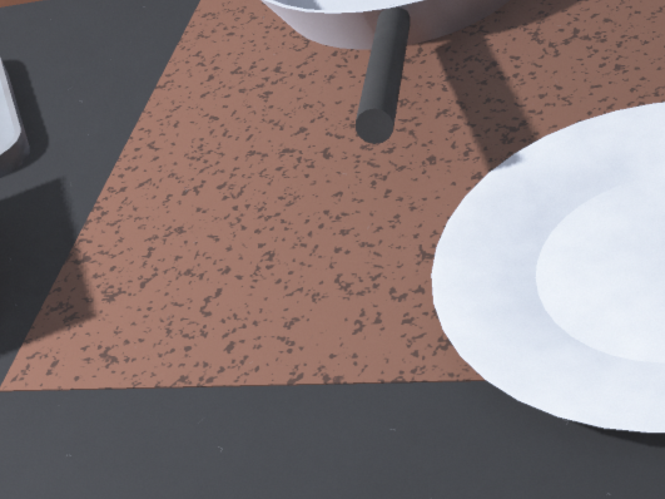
More than 40 inches between the camera and the point at (463, 340)?
Answer: No
More than 10 inches between the camera and the point at (658, 247)?
Answer: Yes
More than 10 inches between the camera and the point at (619, 405)?
Answer: Yes
More than 52 inches between the camera and the point at (13, 115)?
Answer: No
